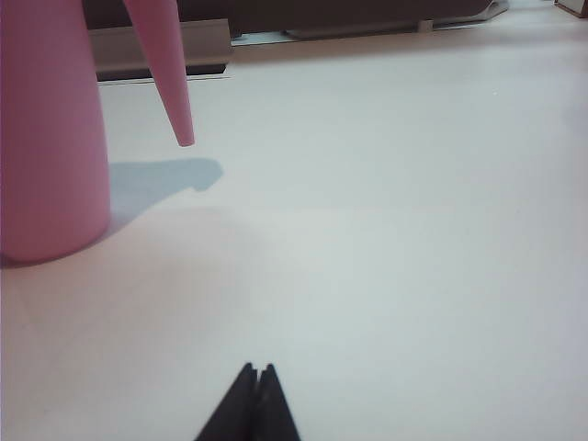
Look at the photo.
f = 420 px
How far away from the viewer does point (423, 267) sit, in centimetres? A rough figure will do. 28 cm
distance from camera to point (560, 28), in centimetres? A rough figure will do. 68 cm
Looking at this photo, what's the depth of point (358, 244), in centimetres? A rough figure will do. 31 cm
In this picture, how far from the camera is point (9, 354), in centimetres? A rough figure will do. 25 cm
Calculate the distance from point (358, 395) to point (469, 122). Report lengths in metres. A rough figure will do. 0.34 m
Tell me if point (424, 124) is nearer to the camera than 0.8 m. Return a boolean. True
